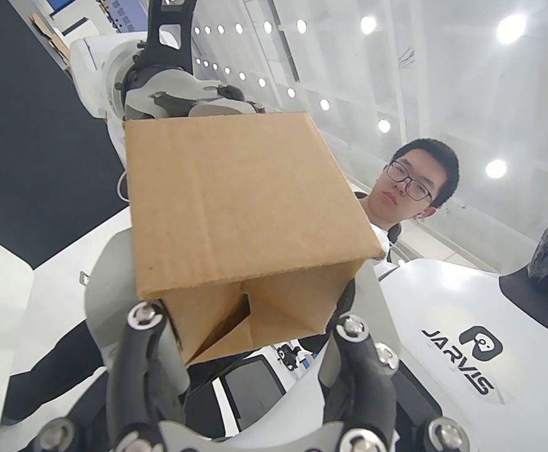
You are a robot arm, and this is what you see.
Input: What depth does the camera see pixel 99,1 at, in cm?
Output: About 525.8 cm.
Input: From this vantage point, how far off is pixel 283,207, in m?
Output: I'd estimate 0.098 m.
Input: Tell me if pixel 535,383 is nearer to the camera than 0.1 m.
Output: No
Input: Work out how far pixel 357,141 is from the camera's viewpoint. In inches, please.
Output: I'd say 224.3 in.
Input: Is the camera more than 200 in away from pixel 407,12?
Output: No
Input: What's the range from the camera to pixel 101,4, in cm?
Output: Roughly 533.9 cm from the viewpoint.
